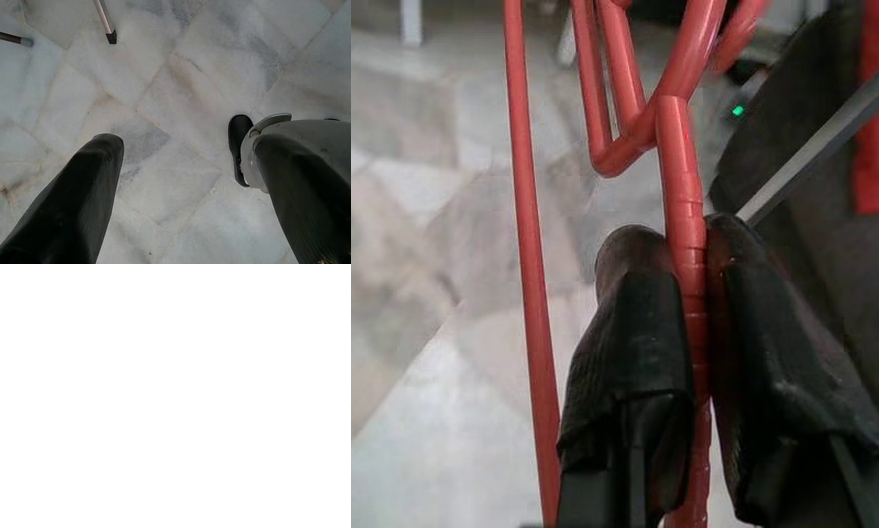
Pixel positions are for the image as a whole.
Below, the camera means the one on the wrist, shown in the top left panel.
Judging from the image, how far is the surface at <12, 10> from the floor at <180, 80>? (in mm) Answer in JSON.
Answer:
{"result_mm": 562}
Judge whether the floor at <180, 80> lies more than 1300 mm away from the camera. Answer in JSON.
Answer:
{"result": false}
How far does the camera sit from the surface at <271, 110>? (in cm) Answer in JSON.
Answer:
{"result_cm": 59.2}
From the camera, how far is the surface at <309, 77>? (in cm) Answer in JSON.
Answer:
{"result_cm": 57.2}
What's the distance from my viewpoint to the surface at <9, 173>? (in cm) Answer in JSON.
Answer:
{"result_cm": 73.9}
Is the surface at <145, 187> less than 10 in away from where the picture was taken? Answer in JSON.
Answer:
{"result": false}
